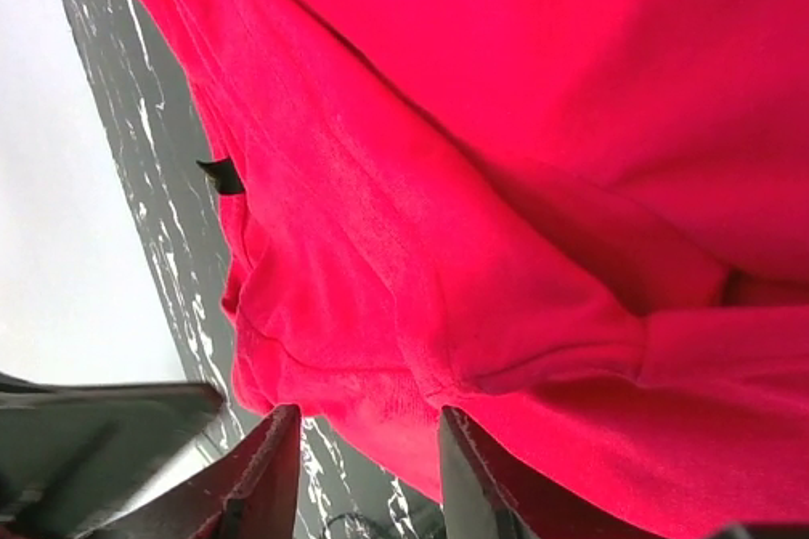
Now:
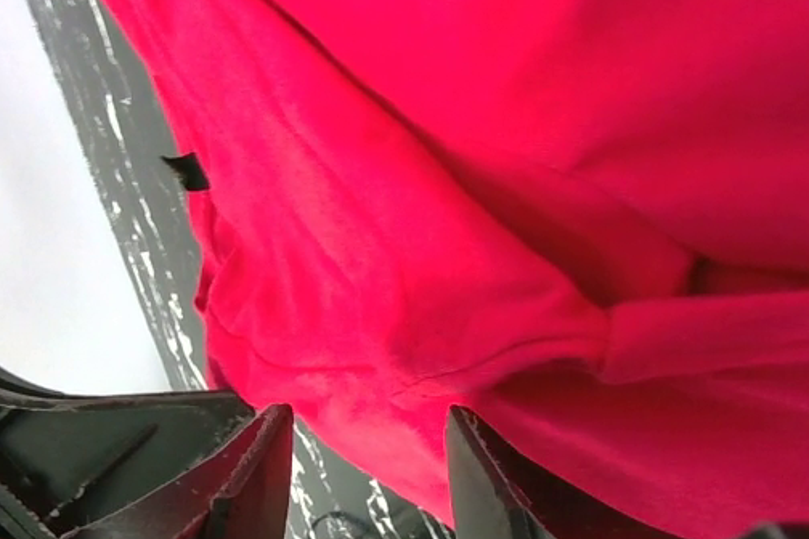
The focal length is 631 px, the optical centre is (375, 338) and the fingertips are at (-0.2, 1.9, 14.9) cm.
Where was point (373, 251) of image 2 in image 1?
[411, 257]
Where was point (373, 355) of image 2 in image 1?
[410, 358]
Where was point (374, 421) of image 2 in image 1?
[406, 421]
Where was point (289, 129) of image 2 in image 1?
[333, 139]
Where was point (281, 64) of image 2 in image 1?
[329, 78]
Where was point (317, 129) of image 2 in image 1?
[361, 140]
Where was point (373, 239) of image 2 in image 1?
[412, 247]
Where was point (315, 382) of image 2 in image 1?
[348, 383]
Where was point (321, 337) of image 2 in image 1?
[356, 339]
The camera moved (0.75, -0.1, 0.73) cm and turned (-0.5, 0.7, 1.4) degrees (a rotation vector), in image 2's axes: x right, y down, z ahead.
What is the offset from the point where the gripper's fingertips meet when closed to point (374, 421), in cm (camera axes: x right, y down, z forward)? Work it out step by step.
Same point in image 1: (406, 421)
Lens distortion: small
Without the rotation = (406, 421) rotated by (0.5, -0.7, -1.4) degrees = (400, 415)
Parallax in x = 400 − 374 = 26 px
Pixels from centre = 400 − 375 = 25 px
Depth = (focal length × move right − pixels from centre × move ahead) / parallax = (631 × 0.75 − 25 × 0.73) / 26 = (473.25 − 18.25) / 26 = 455 / 26 = 17.5 cm
Right of the camera = (x − centre x) × depth / focal length = (374 − 375) × 17.5 / 631 = 0.0 cm
Down from the camera = (y − centre y) × depth / focal length = (421 − 338) × 17.5 / 631 = 2.3 cm
Offset = (right, down, depth) − fingertips = (0.0, 2.3, 17.5) − (-0.2, 1.9, 14.9) = (0.2, 0.4, 2.6) cm
Between the fingers? no
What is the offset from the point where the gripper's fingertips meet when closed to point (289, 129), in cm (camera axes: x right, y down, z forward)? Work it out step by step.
Same point in image 1: (333, 139)
Lens distortion: small
Without the rotation = (333, 139) rotated by (0.5, -0.7, -1.4) degrees = (320, 134)
Parallax in x = 320 − 289 = 31 px
Pixels from centre = 320 − 375 = -55 px
Depth = (focal length × move right − pixels from centre × move ahead) / parallax = (631 × 0.75 − (-55) × 0.73) / 31 = (473.25 − (-40.15)) / 31 = 513.4 / 31 = 16.6 cm
Right of the camera = (x − centre x) × depth / focal length = (289 − 375) × 16.6 / 631 = -2.3 cm
Down from the camera = (y − centre y) × depth / focal length = (129 − 338) × 16.6 / 631 = -5.5 cm
Offset = (right, down, depth) − fingertips = (-2.3, -5.5, 16.6) − (-0.2, 1.9, 14.9) = (-2.1, -7.4, 1.7) cm
Between the fingers? no
